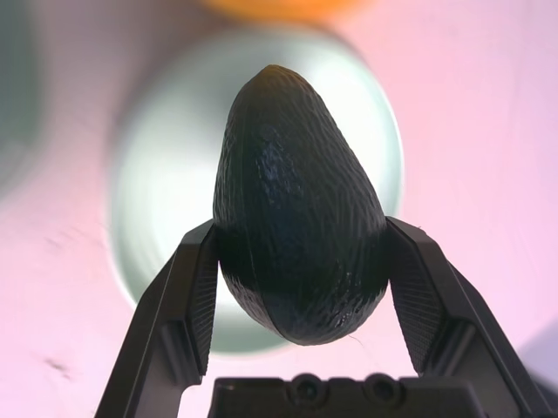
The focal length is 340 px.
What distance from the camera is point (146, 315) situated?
80 mm

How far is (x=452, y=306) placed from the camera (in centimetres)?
8.0

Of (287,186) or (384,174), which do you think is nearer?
(287,186)

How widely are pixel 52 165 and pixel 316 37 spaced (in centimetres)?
14.1

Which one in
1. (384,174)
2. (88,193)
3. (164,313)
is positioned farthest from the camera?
(384,174)

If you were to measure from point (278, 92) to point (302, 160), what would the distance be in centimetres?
2.3

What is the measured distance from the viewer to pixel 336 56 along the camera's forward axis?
0.599ft

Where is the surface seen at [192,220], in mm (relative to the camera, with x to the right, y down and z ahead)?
(-44, 6, 184)

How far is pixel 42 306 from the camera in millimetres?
168

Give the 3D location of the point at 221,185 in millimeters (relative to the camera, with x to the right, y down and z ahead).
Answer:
(-16, -7, 104)

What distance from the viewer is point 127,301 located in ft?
0.61

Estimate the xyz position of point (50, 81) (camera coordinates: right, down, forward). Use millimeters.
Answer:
(-96, -54, 145)

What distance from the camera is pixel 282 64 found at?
175 millimetres

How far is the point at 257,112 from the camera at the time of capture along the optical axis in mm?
96

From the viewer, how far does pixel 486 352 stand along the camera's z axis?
0.07 m

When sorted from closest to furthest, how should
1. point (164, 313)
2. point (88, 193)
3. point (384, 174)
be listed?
point (164, 313), point (88, 193), point (384, 174)

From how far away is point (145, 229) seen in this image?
7.06 inches

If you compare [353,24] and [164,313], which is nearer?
[164,313]

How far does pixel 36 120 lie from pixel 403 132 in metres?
0.20

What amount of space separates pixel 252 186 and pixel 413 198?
18.4cm

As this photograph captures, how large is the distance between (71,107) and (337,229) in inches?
5.20

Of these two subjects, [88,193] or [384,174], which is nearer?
[88,193]

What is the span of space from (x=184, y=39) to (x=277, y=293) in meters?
0.13
